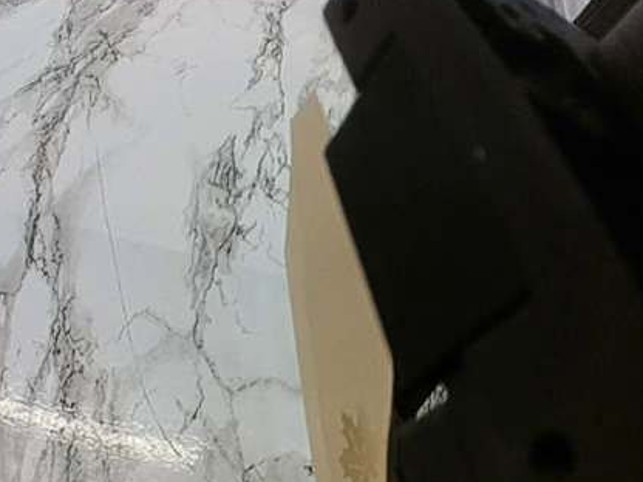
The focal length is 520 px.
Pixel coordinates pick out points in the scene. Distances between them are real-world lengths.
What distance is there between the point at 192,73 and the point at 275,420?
23.2 centimetres

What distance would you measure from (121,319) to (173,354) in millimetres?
35

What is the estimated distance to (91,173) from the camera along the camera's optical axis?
0.973 feet

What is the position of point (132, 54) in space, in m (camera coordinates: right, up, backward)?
(-0.135, 0.131, -0.339)

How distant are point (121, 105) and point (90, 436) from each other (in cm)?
20.3

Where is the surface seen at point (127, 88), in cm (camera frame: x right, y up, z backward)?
(-13.1, 10.2, -32.6)

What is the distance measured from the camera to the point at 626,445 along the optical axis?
0.022 metres

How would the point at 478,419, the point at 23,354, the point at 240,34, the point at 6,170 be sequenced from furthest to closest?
the point at 240,34 → the point at 6,170 → the point at 23,354 → the point at 478,419

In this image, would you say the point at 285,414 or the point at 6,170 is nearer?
the point at 285,414

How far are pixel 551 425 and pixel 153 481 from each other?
255 millimetres

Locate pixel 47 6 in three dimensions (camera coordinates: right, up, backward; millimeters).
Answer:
(-215, 182, -344)

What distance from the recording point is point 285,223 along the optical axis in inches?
12.15

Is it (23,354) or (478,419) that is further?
(23,354)

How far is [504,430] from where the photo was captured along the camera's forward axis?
29 mm

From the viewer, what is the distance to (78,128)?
30.7 cm

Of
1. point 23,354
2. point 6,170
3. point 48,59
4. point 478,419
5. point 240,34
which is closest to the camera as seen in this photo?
point 478,419

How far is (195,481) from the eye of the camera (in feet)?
0.783

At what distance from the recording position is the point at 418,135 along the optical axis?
0.129ft

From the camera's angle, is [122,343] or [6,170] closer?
[122,343]

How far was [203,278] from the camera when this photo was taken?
285mm

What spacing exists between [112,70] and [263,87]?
10.7 centimetres

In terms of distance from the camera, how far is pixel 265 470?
0.248 m

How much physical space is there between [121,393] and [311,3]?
0.319m
